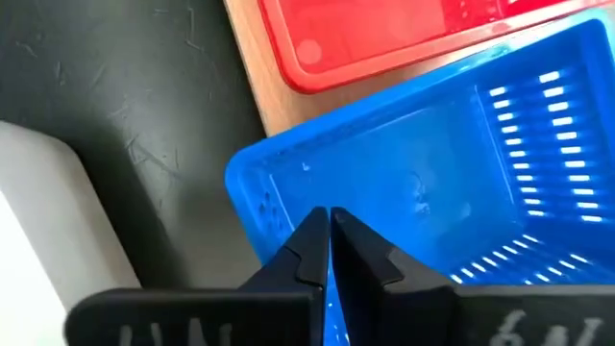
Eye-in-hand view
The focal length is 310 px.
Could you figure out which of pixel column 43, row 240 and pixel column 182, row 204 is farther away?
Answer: Pixel column 182, row 204
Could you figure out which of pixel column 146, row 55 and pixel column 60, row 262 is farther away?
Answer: Pixel column 146, row 55
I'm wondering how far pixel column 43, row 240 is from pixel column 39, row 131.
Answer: Approx. 9.0 cm
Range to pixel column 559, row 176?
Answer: Approx. 18.4 cm
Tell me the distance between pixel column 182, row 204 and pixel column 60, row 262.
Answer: Approx. 7.4 cm
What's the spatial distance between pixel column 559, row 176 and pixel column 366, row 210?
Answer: Approx. 11.6 cm
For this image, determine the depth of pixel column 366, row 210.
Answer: Approx. 19.3 cm
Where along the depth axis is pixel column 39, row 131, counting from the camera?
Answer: Approx. 17.3 cm
